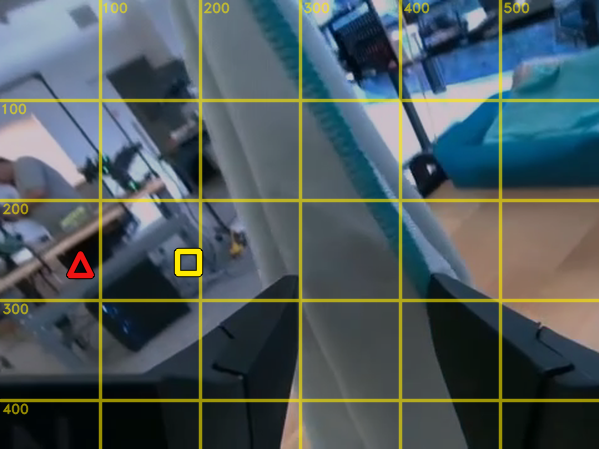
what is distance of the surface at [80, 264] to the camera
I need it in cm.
293.8 centimeters
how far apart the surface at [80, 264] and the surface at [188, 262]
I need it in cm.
74.9 centimeters
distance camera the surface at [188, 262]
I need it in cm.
327.2 centimeters
